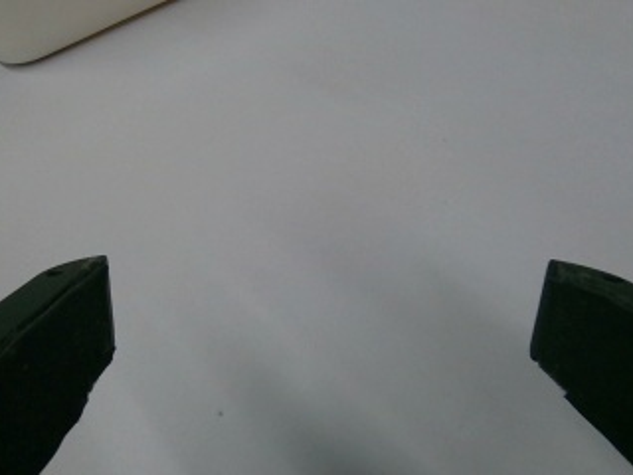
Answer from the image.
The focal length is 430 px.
Pick the farther one: the spot at pixel (192, 408) or the spot at pixel (620, 196). Answer in a sentence.
Of the spot at pixel (192, 408) and the spot at pixel (620, 196), the more remote from the camera is the spot at pixel (620, 196).
What's the distance to the spot at pixel (345, 444) from the camera position? Answer in a sentence.
Seen from the camera, the spot at pixel (345, 444) lies at a depth of 14.1 cm.
Which of the two, the spot at pixel (515, 62) or the spot at pixel (398, 293), is further from the camera? Answer in a sentence.
Of the spot at pixel (515, 62) and the spot at pixel (398, 293), the one farther from the camera is the spot at pixel (515, 62).
Please report the distance between the lens and the spot at pixel (246, 341). Answer in a sentence.
Along the camera's viewing axis, the spot at pixel (246, 341) is 16.5 cm out.
